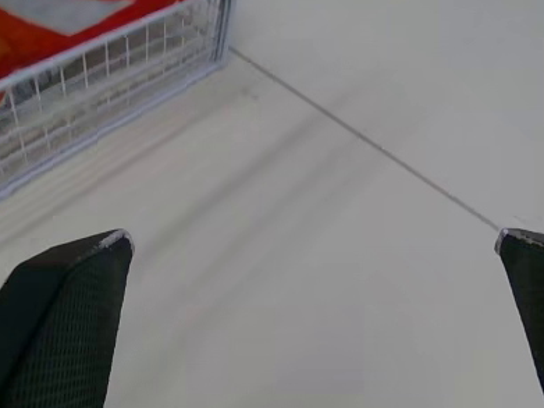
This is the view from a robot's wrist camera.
1. depth from camera for the surface at (203,281)
About 0.241 m
2. What's the spatial distance between the surface at (80,178) and the surface at (333,105)?
About 0.152 m
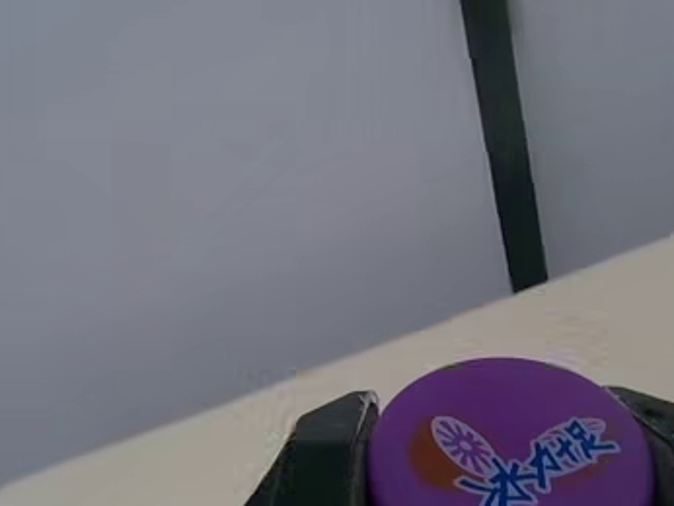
3. depth from camera for the surface at (548,144)
About 0.790 m
4. What's the spatial distance between the surface at (421,10) and the surface at (456,100)?
About 0.086 m
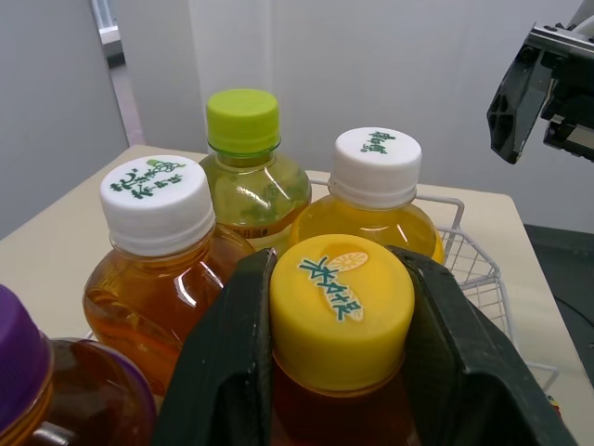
5. depth from camera for the surface at (312,400)
About 0.080 m
6. What's the spatial distance between the surface at (91,48) and the surface at (34,419)?
About 0.950 m
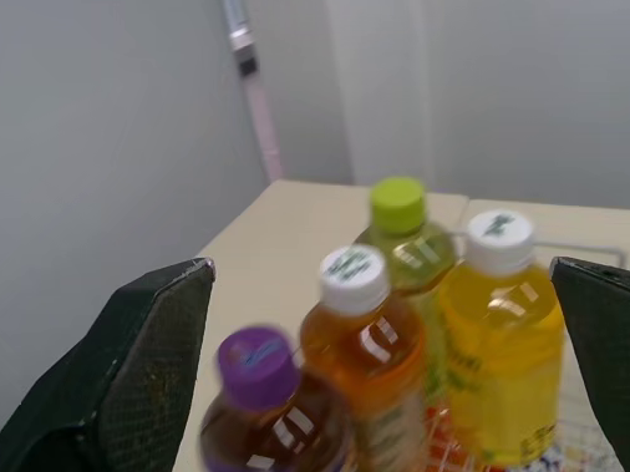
7. depth from camera for the surface at (330,376)
About 0.229 m
8. What's the spatial distance between the surface at (357,350) and the surface at (331,9)?
About 0.746 m
